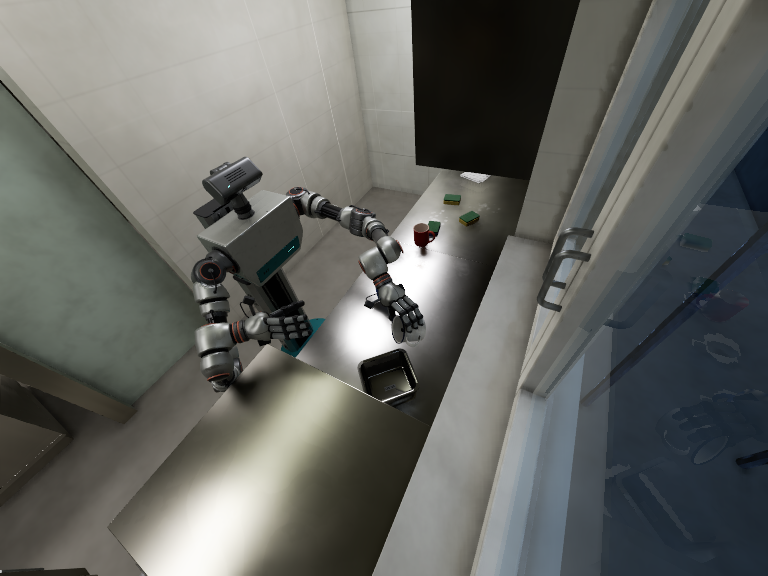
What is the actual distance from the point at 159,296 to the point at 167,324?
0.235 m

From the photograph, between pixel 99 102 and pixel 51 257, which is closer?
pixel 99 102

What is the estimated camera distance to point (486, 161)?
3.237 feet

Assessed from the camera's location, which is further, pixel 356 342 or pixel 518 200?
pixel 518 200

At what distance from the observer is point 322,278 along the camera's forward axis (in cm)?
271.9

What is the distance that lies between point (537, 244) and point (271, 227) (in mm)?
1005

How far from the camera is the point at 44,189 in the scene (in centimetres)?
141.5

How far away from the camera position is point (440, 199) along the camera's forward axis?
5.812 ft

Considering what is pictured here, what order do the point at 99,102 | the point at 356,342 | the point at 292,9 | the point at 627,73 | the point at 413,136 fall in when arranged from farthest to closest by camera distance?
the point at 413,136, the point at 292,9, the point at 99,102, the point at 356,342, the point at 627,73

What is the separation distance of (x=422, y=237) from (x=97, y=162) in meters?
1.645

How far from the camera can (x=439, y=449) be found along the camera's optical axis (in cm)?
60.5

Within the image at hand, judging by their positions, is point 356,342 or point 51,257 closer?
point 356,342

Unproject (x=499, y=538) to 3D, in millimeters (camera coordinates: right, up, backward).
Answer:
(172, -373, -431)

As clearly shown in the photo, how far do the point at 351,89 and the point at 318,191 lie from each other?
3.483 feet

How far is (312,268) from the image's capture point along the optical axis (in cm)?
282.8

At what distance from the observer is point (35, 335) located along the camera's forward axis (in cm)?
153.5

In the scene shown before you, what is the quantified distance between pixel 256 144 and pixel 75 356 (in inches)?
69.46

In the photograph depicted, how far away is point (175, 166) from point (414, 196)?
2.418 meters

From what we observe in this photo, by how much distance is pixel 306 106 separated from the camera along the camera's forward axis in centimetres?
244.7

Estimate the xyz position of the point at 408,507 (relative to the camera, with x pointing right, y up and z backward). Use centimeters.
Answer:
(4.6, -41.5, -54.7)

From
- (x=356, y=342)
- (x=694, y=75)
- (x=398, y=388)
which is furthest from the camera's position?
(x=356, y=342)

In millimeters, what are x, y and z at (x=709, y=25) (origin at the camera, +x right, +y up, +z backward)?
(237, 191, -211)

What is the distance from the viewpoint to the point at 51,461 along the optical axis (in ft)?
6.125
